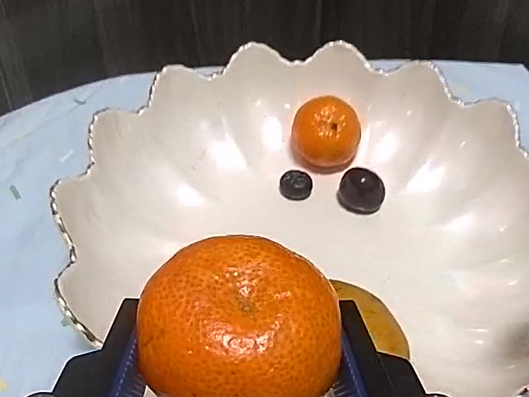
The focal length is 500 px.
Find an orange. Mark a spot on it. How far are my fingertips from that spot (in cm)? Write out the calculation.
Where the fingertips would meet: at (237, 315), depth ≈ 13.1 cm
Orange: at (236, 328), depth ≈ 9.0 cm
Ahead = object depth - fingertip depth = 9.0 - 13.1 = -4.1 cm
Right of the fingertips ≈ 0.0 cm
Down from the fingertips ≈ -0.8 cm
Straight-line distance = √(ahead² + right² + down²) = √((-4.1)² + 0.0² + (-0.8)²) = 4.2 cm
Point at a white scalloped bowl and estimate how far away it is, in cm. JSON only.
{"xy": [473, 254], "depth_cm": 28.2}
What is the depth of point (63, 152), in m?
0.37
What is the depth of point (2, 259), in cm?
29.2
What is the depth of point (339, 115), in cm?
32.1
